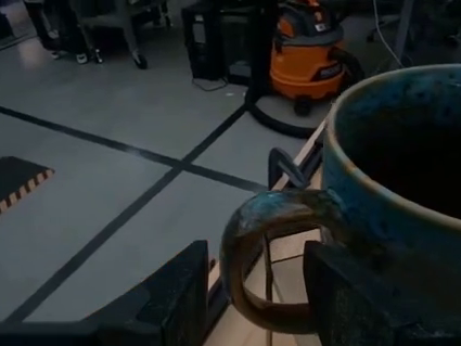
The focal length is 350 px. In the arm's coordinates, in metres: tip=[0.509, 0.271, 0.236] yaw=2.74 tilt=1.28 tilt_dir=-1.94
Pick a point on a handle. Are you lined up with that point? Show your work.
Handle: at (289, 209)
Going straight down, the gripper lands at: (262, 260)
Error right in the image ≈ 0.009 m
Error up in the image ≈ 0.004 m
Image right, in the arm's axes = (cos(yaw), sin(yaw)) = (cos(2.74), sin(2.74)) = (-0.920, 0.391)
Image up, in the arm's axes = (-sin(yaw), cos(yaw)) = (-0.391, -0.920)
Move = error right · image right + error up · image up = 0.009 · (-0.920, 0.391) + 0.004 · (-0.391, -0.920) = (-0.010, 0.000) m
New position = tip + move = (0.509, 0.271) + (-0.010, 0.000) = (0.499, 0.271) m
Length of the move = √((-0.010)² + 0.000²) = 0.010 m
Lined up (within 0.02 m)? 0.010 < 0.02, so yes
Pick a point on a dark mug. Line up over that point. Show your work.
Dark mug: at (446, 199)
Going straight down, the gripper lands at: (262, 260)
Error right in the image ≈ 0.087 m
Error up in the image ≈ 0.052 m
Image right, in the arm's axes = (cos(yaw), sin(yaw)) = (cos(2.74), sin(2.74)) = (-0.920, 0.391)
Image up, in the arm's axes = (-sin(yaw), cos(yaw)) = (-0.391, -0.920)
Move = error right · image right + error up · image up = 0.087 · (-0.920, 0.391) + 0.052 · (-0.391, -0.920) = (-0.100, -0.014) m
New position = tip + move = (0.509, 0.271) + (-0.100, -0.014) = (0.409, 0.257) m
Length of the move = √((-0.100)² + (-0.014)²) = 0.101 m
Lined up before moving (within 0.02 m)? 0.101 ≥ 0.02, so no
